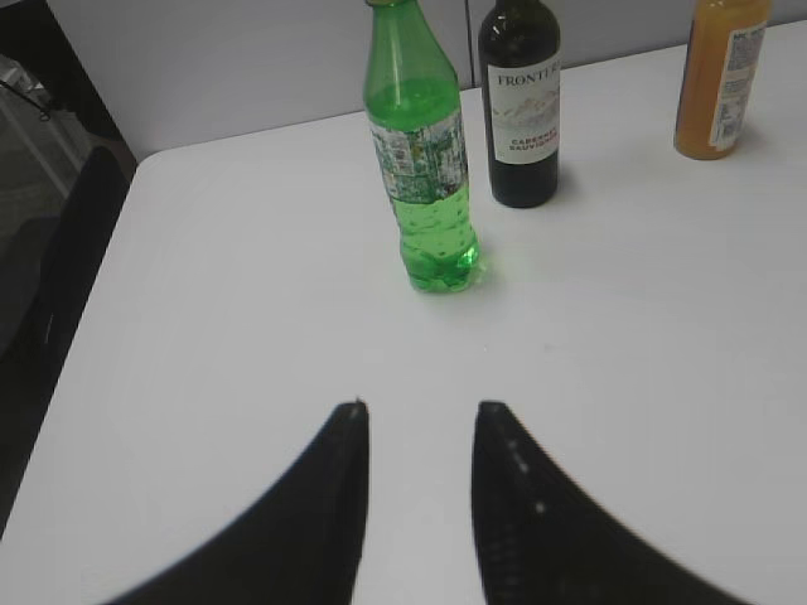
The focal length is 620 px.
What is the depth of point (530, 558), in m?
0.074
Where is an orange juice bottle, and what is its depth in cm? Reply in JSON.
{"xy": [720, 76], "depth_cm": 51.6}
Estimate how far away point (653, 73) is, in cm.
69.3
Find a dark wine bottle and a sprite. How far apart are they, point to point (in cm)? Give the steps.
Dark wine bottle: at (522, 107), depth ≈ 47.7 cm
Sprite: at (424, 164), depth ≈ 40.5 cm
Difference across the image ≈ 9.6 cm
Depth difference = 47.7 - 40.5 = 7.2 cm
Total distance = √(difference across the image² + depth difference²) = √(9.6² + 7.2²) = 12.0 cm
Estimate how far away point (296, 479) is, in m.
0.088
